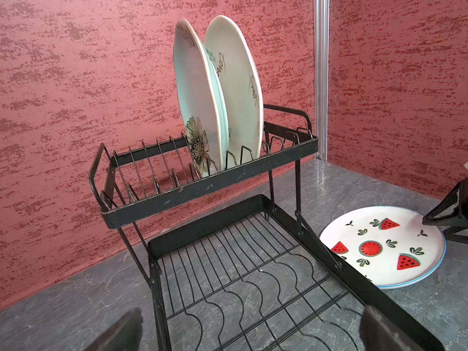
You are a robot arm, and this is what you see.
Relative to the gripper's current aim, how far over and up or down is the pale green plate at (198, 102)?
(A) left 77 millimetres / down 54 millimetres
(B) left 77 millimetres / up 54 millimetres
(C) right 77 millimetres / down 54 millimetres
(D) right 77 millimetres / up 54 millimetres
B
Figure out the distance from the fingertips to the cream plate at (242, 88).
(A) 272 millimetres
(B) 475 millimetres
(C) 156 millimetres
A
How far forward, along the gripper's axis, is the pale green plate at (198, 102) from the tips of the jaws?
(A) 606 millimetres
(B) 303 millimetres
(C) 152 millimetres
B
